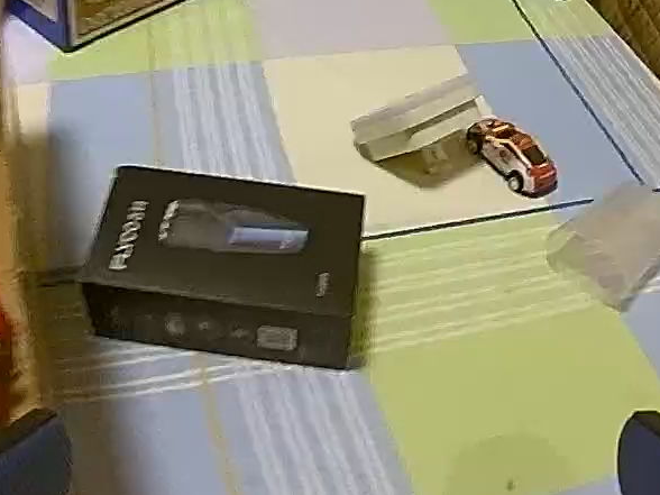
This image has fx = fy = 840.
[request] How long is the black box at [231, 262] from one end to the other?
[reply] Around 13 centimeters.
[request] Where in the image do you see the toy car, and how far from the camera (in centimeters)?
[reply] [512, 152], 51 centimeters
